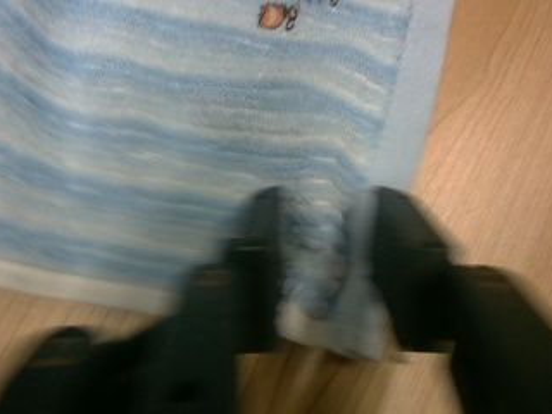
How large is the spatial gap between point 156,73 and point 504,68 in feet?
0.361

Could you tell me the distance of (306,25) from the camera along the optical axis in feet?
0.405

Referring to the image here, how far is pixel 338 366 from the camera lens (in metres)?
0.090

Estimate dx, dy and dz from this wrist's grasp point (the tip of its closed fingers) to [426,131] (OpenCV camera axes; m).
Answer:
(0.033, -0.032, 0.004)

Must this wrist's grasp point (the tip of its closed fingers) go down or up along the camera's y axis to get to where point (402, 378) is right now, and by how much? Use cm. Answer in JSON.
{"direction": "down", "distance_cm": 3.5}

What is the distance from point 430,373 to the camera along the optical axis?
9.7cm

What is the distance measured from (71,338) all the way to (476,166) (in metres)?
0.116

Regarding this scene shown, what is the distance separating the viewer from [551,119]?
0.384 feet

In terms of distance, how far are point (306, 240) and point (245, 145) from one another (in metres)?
0.030

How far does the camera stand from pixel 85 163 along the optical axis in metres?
0.099

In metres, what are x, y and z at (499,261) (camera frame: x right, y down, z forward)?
(0.068, 0.017, 0.110)

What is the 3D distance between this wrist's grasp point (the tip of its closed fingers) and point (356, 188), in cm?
2.1

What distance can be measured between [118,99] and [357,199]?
2.71 inches

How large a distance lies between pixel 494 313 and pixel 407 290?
0.67 inches

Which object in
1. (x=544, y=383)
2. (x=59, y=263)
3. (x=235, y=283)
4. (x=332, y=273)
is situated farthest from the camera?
(x=59, y=263)

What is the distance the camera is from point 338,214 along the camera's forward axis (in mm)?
97

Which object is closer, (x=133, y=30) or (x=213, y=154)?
(x=213, y=154)

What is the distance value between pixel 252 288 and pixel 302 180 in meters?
0.034

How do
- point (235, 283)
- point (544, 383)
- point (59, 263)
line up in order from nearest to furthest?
point (544, 383) → point (235, 283) → point (59, 263)

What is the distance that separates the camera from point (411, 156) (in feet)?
0.347

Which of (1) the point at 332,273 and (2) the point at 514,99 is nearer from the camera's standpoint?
(1) the point at 332,273

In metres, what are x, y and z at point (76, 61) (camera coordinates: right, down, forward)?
(-0.053, -0.039, 0.102)

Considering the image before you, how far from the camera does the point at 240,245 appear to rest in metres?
0.079

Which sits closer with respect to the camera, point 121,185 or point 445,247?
point 445,247

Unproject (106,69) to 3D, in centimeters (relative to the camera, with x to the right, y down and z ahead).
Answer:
(-4.5, -3.7, 10.2)

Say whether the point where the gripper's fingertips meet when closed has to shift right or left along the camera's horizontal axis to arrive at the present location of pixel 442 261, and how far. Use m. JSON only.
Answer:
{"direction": "right", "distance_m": 0.018}

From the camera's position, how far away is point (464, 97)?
119mm
